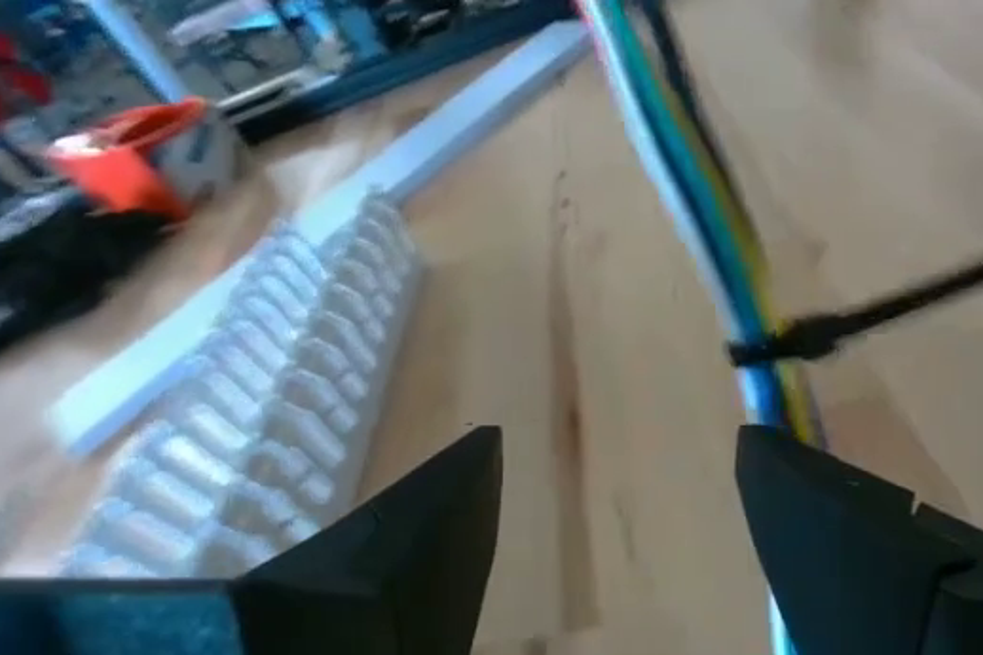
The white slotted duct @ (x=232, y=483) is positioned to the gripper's left.
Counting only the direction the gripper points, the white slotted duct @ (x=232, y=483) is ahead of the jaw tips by five centimetres.
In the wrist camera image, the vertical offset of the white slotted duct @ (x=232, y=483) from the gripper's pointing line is four centimetres down.
